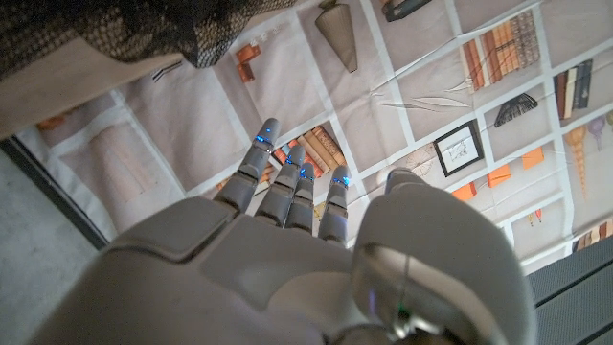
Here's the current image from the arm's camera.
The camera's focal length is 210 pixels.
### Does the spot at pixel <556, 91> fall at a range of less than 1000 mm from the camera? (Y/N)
Y.

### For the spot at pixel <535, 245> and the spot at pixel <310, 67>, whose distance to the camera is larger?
The spot at pixel <535, 245>.

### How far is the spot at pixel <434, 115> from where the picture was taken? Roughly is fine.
Approx. 499 mm.

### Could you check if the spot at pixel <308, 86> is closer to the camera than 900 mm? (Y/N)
Y.

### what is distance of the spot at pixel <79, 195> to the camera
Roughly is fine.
Approx. 455 mm.

